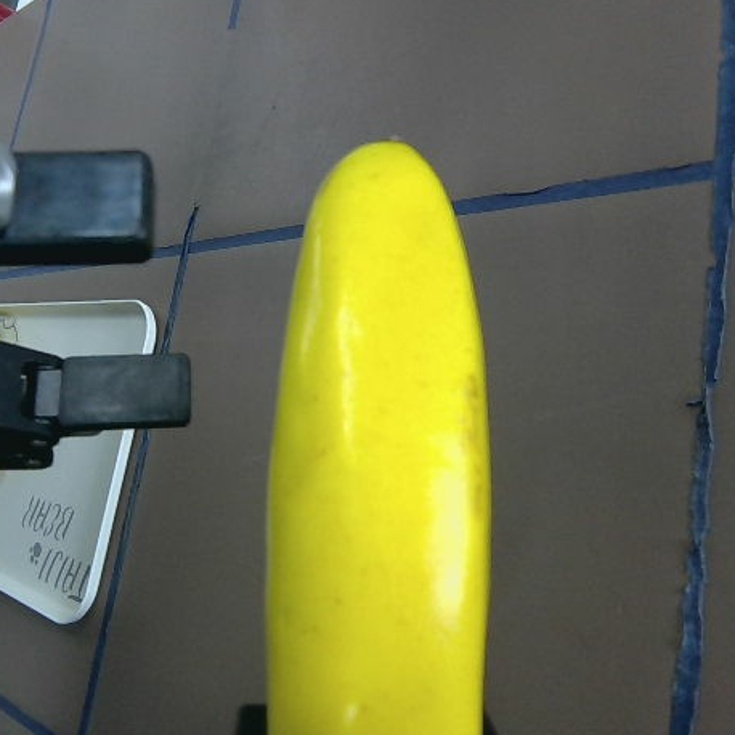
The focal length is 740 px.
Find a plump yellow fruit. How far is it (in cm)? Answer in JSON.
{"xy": [377, 586], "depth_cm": 11.1}
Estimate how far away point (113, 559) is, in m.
0.581
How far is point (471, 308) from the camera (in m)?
0.131
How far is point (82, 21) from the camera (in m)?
0.881
